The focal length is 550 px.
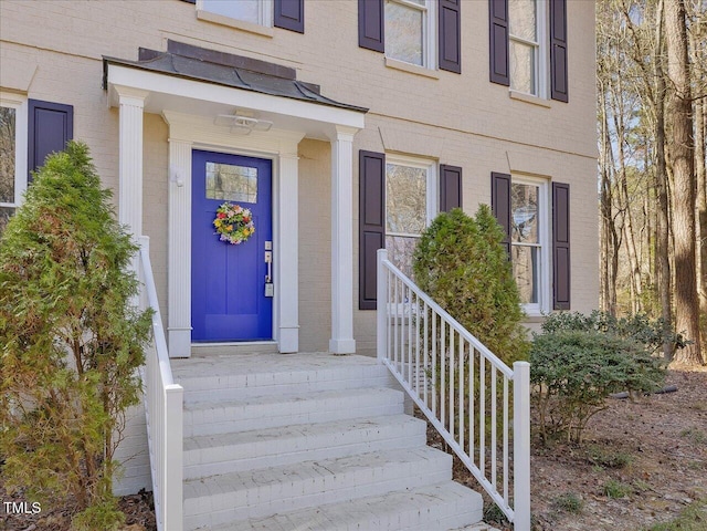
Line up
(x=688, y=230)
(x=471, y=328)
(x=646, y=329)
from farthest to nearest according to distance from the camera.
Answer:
(x=688, y=230), (x=646, y=329), (x=471, y=328)

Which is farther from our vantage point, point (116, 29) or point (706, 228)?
point (706, 228)

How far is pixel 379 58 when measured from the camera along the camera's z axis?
6117mm

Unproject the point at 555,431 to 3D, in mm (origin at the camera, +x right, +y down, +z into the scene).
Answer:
(1811, 1493, 4910)

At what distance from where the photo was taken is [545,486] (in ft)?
13.1

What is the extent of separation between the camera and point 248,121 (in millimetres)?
4746

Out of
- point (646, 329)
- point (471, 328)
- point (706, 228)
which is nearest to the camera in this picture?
point (471, 328)

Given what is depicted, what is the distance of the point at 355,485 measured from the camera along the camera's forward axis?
11.0 ft

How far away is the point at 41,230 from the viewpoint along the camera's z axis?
276 cm

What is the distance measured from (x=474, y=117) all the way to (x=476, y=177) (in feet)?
2.44

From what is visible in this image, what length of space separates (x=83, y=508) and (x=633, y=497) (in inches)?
143

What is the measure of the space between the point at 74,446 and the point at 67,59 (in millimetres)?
3289

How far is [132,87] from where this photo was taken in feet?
13.7

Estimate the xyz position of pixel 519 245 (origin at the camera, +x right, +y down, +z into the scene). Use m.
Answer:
(2.21, -0.27, 7.25)

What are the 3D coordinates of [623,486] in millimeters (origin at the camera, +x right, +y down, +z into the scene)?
(2003, 1635, 4055)

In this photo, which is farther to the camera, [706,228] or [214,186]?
[706,228]

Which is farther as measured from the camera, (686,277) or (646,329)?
(686,277)

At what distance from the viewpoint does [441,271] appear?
4.08m

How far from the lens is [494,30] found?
6.99 m

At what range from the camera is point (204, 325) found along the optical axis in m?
5.11

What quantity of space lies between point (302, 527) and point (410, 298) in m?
1.85

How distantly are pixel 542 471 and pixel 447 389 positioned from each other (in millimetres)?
1008

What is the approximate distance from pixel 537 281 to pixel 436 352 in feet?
12.6
